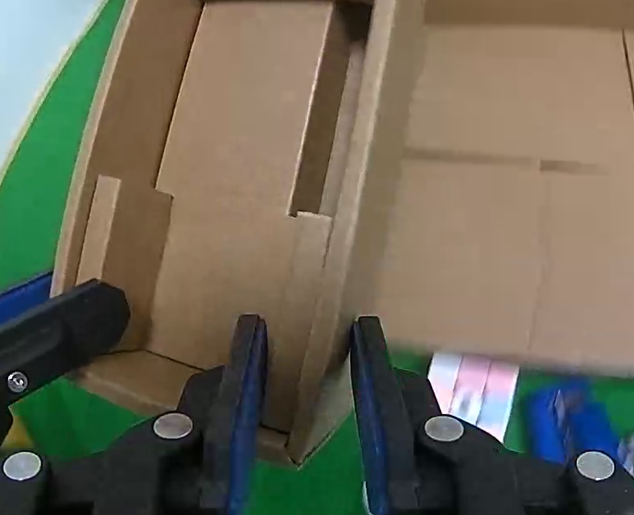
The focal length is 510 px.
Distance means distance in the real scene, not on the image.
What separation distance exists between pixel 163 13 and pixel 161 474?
5.31 inches

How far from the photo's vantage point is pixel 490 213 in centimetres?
40.2

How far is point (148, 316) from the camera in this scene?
5.75 inches

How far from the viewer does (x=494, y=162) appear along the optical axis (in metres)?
0.418

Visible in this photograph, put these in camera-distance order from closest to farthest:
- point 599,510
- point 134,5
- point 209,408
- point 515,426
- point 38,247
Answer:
1. point 599,510
2. point 209,408
3. point 134,5
4. point 515,426
5. point 38,247

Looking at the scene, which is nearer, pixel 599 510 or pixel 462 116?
pixel 599 510

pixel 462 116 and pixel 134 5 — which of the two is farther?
pixel 462 116

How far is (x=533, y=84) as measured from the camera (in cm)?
43.0

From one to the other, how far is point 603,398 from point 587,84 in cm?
28.8

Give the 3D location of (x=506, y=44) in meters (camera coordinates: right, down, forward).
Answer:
(0.194, -0.210, 0.452)

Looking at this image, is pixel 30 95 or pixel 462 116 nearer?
pixel 462 116

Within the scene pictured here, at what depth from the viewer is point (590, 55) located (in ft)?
1.374

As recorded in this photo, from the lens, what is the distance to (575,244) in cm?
36.8

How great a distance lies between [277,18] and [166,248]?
8.0cm

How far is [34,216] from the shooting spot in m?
0.598

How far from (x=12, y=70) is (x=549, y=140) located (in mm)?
753

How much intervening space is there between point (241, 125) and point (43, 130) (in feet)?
2.208

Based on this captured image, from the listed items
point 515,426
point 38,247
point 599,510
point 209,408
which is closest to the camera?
point 599,510

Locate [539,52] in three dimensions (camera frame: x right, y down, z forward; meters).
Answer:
(0.224, -0.198, 0.438)

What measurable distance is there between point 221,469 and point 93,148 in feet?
0.331

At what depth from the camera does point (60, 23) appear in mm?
698

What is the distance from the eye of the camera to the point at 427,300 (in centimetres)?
39.2

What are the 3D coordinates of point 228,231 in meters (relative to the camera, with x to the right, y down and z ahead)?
(-0.025, -0.007, 0.143)
